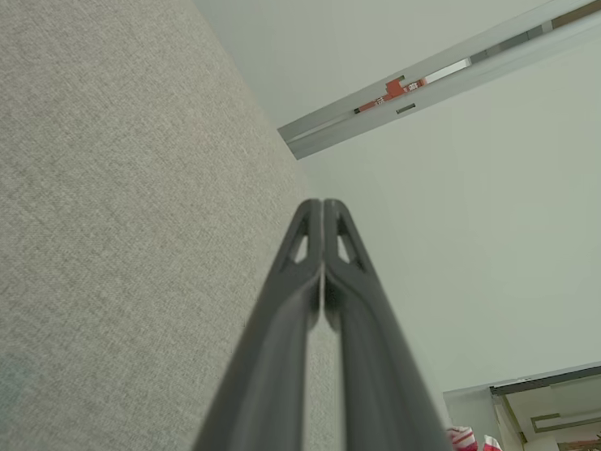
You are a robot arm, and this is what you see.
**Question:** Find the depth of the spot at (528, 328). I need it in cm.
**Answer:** 101.9 cm, roughly.

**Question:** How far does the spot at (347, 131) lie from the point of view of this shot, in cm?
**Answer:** Its depth is about 74.8 cm.

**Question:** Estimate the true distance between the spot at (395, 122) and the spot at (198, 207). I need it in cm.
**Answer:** ~55.5 cm

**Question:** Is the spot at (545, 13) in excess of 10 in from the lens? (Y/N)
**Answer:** Y

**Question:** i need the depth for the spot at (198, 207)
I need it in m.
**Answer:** 0.258 m, roughly.

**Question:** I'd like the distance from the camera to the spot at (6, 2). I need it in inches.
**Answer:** Its depth is about 7.0 in.

